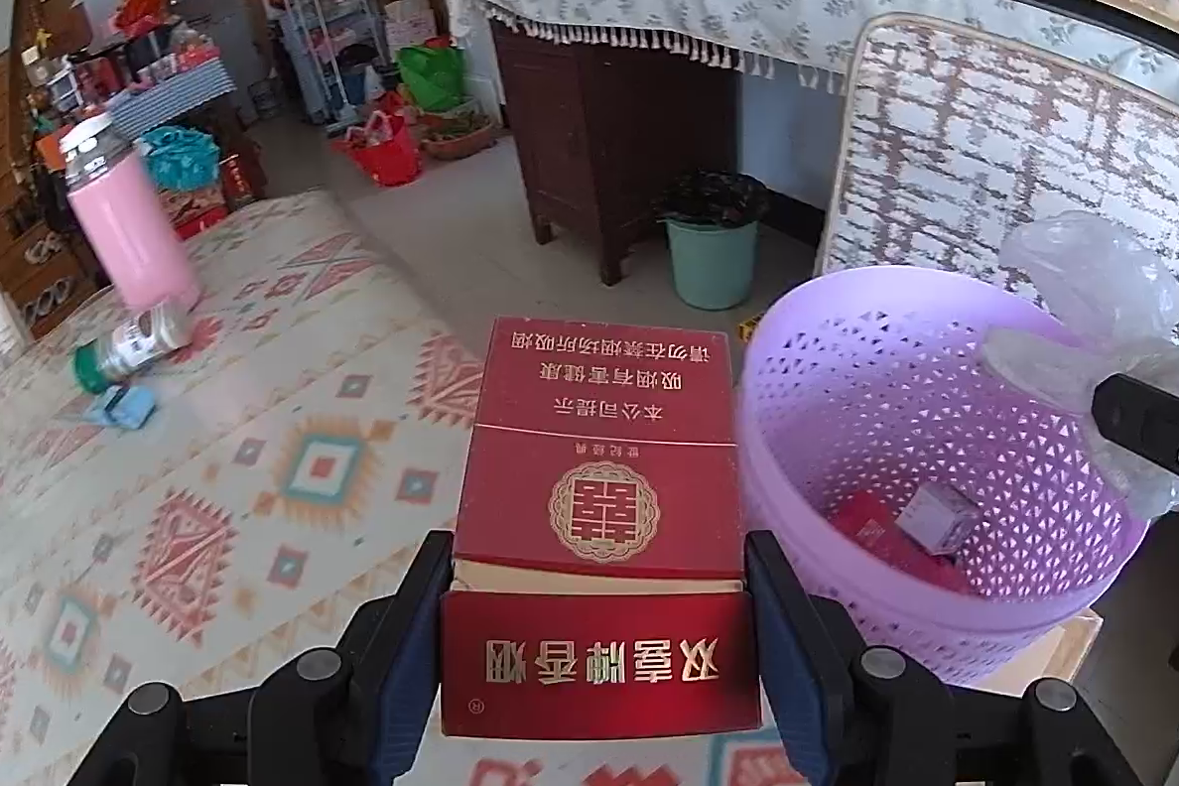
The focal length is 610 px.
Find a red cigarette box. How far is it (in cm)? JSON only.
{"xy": [596, 605], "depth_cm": 10.4}
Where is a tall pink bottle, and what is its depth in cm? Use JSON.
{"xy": [117, 207], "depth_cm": 33.8}
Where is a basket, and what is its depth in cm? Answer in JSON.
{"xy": [866, 382], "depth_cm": 35.5}
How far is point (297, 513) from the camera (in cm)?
26.2
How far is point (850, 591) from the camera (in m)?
0.197
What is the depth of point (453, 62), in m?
2.615
